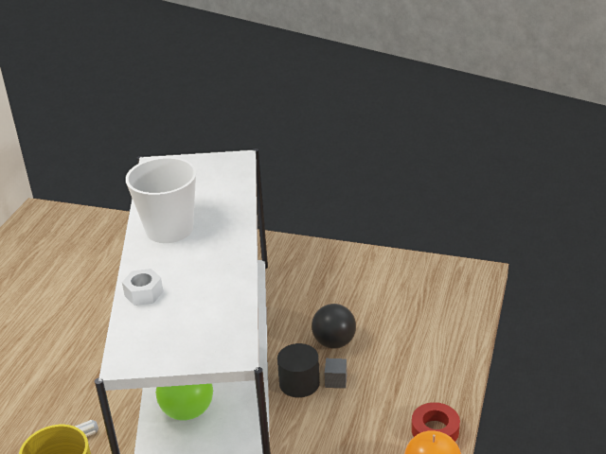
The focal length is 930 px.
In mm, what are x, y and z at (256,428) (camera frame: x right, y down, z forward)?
(-58, 249, 1150)

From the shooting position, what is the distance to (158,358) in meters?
0.975

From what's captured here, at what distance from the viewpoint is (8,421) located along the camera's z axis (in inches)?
47.19

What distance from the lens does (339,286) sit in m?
1.395

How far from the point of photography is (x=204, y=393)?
3.736 feet

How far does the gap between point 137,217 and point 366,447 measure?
409 mm

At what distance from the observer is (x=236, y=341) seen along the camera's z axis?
992 millimetres

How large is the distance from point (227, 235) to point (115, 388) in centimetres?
26.7

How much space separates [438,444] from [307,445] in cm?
17.3

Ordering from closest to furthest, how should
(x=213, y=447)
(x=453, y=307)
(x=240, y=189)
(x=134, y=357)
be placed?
(x=134, y=357) < (x=213, y=447) < (x=240, y=189) < (x=453, y=307)

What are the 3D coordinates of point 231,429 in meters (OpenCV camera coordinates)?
(-0.088, 0.250, 1.150)

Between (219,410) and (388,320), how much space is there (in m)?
0.290

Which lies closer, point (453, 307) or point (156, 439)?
point (156, 439)

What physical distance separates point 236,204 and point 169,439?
30.7 cm

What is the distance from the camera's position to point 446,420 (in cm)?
115.3

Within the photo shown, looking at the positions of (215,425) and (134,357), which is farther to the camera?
(215,425)

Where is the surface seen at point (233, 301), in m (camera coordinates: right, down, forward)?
(-0.078, 0.083, 1.048)

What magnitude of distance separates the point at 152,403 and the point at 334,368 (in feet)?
0.780

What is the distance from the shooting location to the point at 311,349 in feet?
3.990

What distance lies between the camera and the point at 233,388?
1.209m

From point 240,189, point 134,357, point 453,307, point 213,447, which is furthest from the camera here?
point 453,307

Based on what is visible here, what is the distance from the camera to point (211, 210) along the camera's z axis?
3.939 feet
